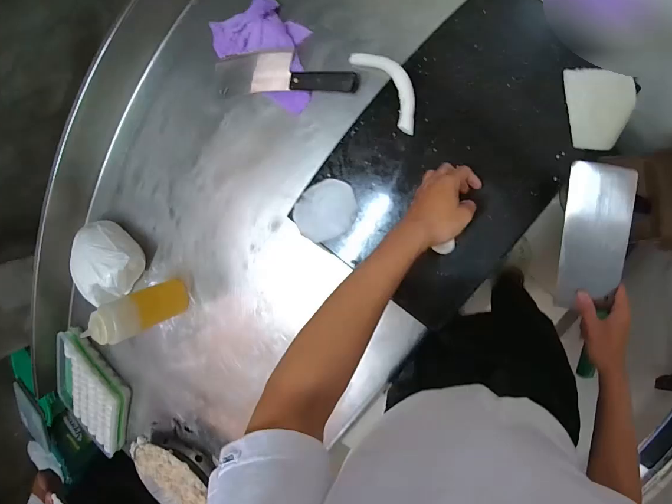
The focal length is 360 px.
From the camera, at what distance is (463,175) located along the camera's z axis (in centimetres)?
45.6

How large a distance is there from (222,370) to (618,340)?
722 millimetres

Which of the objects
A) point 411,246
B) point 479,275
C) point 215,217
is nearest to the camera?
point 411,246

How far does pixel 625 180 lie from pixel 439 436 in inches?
14.69

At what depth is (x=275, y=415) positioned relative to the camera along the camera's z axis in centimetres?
28.8

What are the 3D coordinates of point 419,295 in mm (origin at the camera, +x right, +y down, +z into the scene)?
(129, 66, 548)

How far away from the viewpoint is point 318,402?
12.30 inches

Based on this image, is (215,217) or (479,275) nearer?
(479,275)

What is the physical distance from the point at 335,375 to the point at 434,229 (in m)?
0.201

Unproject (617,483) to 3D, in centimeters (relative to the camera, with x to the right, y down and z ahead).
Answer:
(34.1, 29.8, 28.6)

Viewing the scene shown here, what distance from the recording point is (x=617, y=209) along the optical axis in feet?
1.142

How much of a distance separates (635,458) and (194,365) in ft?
2.740

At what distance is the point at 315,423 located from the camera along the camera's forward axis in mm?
311

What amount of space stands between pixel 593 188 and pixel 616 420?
30.9 centimetres

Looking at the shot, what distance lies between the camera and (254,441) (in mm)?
251

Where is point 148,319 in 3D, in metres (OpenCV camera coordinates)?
(-0.436, 0.134, 0.738)

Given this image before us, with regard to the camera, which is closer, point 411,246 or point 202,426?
point 411,246

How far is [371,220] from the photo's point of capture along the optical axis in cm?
55.9

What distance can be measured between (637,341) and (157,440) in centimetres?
138.1

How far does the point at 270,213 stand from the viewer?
0.630 m

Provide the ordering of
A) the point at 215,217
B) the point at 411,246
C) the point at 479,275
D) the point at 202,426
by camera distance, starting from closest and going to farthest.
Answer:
the point at 411,246
the point at 479,275
the point at 215,217
the point at 202,426

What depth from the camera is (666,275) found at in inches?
26.76
